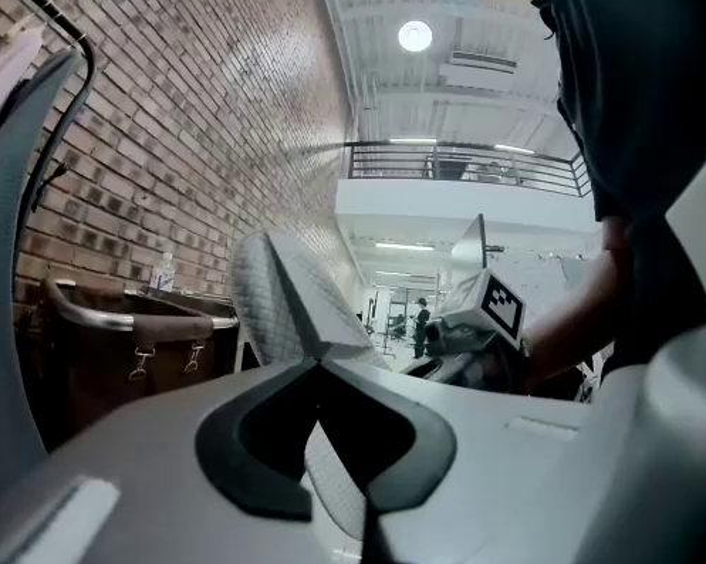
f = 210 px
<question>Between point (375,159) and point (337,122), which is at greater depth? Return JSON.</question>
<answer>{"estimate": "point (375,159)"}</answer>
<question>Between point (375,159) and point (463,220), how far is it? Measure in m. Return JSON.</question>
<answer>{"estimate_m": 1.80}</answer>
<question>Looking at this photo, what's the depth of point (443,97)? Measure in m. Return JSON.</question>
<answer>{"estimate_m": 3.72}</answer>
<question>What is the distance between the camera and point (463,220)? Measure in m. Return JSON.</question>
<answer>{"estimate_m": 2.99}</answer>
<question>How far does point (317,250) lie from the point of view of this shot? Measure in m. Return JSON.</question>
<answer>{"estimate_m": 2.54}</answer>
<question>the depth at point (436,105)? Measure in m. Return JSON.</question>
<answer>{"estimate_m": 3.83}</answer>
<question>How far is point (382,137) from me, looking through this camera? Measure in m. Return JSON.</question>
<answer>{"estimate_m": 4.13}</answer>
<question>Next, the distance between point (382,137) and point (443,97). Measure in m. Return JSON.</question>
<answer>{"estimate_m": 1.76}</answer>
